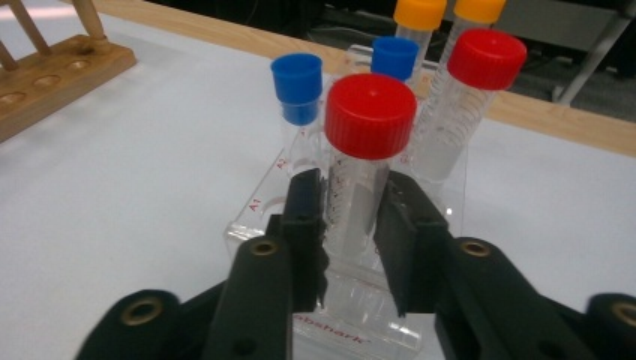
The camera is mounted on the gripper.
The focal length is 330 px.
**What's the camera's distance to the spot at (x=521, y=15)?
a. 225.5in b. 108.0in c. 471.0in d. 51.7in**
d

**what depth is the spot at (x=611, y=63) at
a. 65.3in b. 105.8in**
a

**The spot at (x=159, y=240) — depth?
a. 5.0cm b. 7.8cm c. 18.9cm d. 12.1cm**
c

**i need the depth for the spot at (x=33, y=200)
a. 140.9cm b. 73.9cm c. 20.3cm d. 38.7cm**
c

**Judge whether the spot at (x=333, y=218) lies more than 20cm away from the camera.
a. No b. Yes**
a

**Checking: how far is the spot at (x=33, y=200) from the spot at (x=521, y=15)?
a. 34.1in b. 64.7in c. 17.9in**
b

